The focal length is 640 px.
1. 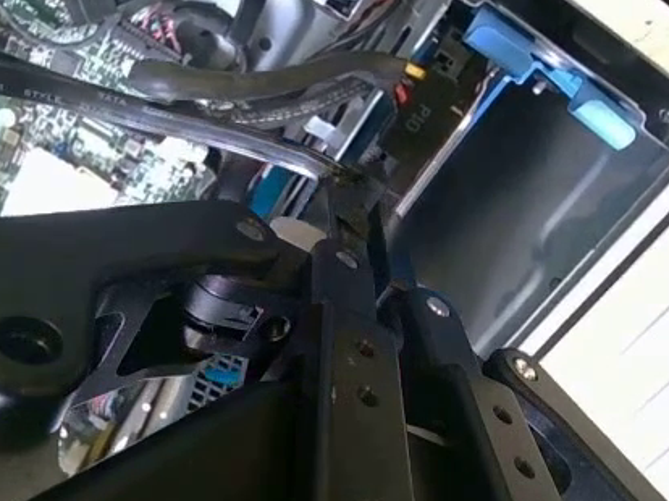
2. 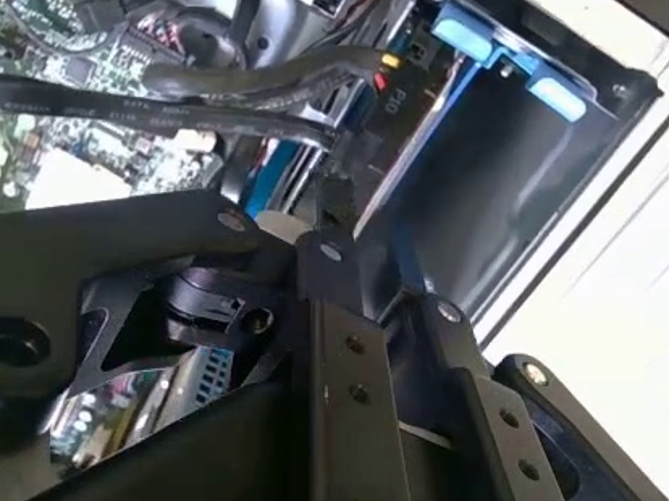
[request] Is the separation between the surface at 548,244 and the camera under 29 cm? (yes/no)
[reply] yes
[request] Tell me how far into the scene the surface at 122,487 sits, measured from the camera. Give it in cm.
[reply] 6.4
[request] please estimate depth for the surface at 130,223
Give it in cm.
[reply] 9.5
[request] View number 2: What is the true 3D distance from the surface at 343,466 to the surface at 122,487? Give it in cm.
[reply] 2.3
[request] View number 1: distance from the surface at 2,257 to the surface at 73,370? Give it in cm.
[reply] 1.9
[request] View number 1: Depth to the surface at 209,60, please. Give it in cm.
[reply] 28.7
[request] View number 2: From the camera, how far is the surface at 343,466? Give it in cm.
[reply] 7.0
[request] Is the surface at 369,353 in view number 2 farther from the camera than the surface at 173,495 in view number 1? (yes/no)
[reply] yes
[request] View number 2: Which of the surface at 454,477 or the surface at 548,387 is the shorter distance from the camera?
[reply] surface at 454,477
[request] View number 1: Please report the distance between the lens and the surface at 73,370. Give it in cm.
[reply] 6.8
